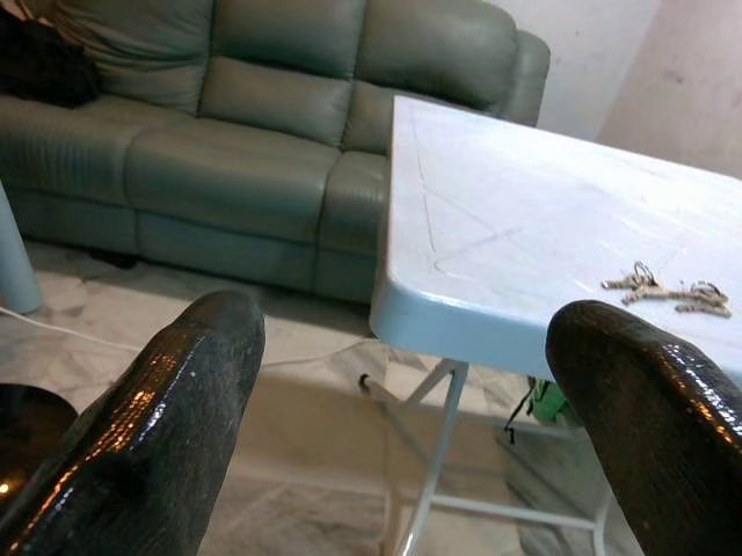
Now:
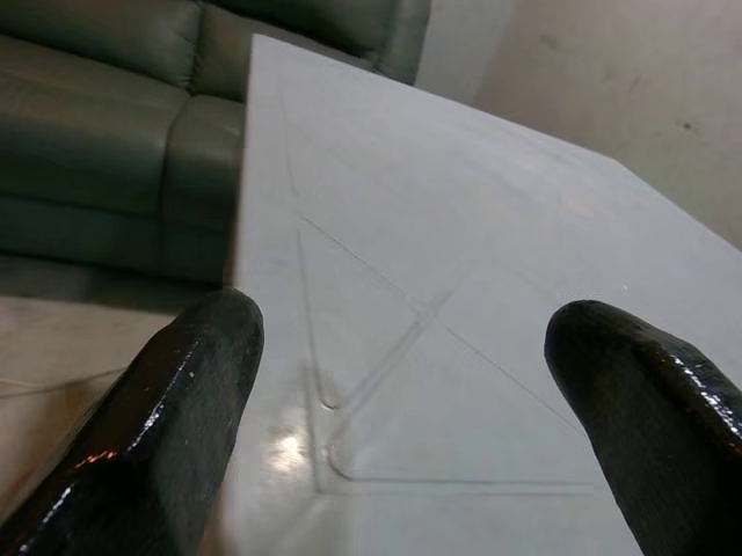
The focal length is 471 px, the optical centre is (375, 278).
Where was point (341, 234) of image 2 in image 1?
[450, 196]
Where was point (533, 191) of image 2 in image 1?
[622, 191]
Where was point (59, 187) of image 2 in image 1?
[249, 220]
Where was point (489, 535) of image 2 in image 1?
[519, 305]
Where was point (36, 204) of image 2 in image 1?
[232, 234]
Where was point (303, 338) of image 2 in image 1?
[423, 230]
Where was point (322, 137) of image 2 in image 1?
[442, 152]
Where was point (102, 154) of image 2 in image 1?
[279, 195]
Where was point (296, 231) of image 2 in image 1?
[421, 192]
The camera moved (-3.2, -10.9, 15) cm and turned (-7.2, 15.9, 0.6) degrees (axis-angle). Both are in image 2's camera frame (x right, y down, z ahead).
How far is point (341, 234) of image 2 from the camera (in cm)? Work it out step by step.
Same point in image 1: (450, 196)
Lens distortion: small
Corrected for the turn = (450, 196) rotated by (7.2, -15.9, -0.6) degrees = (317, 133)
Parallax in y = 133 − 234 = -101 px
Pixels from centre = 133 − 278 = -145 px
Depth = (focal length × move down − pixels from centre × move ahead) ÷ parallax = (471 × (-10.9) − (-145) × 15) ÷ (-101) = (-5133.9 − (-2175)) ÷ (-101) = -2958.9 ÷ (-101) = 29.3 cm
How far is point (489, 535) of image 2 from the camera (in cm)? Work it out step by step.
Same point in image 1: (519, 305)
Lens distortion: small
Corrected for the turn = (519, 305) rotated by (7.2, -15.9, -0.6) degrees = (384, 245)
Parallax in y = 245 − 535 = -290 px
Pixels from centre = 245 − 278 = -33 px
Depth = (focal length × move down − pixels from centre × move ahead) ÷ parallax = (471 × (-10.9) − (-33) × 15) ÷ (-290) = (-5133.9 − (-495)) ÷ (-290) = -4638.9 ÷ (-290) = 16.0 cm
